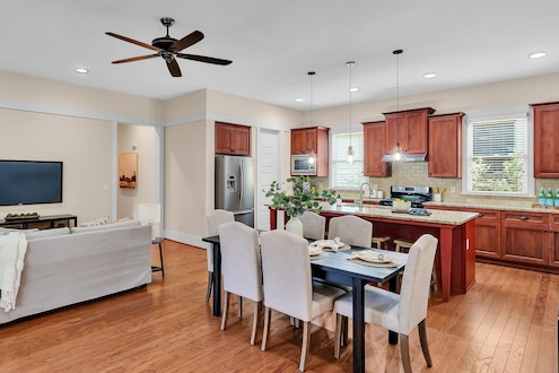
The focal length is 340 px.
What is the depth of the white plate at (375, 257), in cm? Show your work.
Opposite edges: (354, 253), (396, 261)
Physical span: about 33.2 cm
Apparent span = sqrt((396 - 354)^2 + (261 - 253)^2) = 43 px
Depth = focal length * physical span / apparent span = 340 * 33.2 / 43 = 262.5 cm
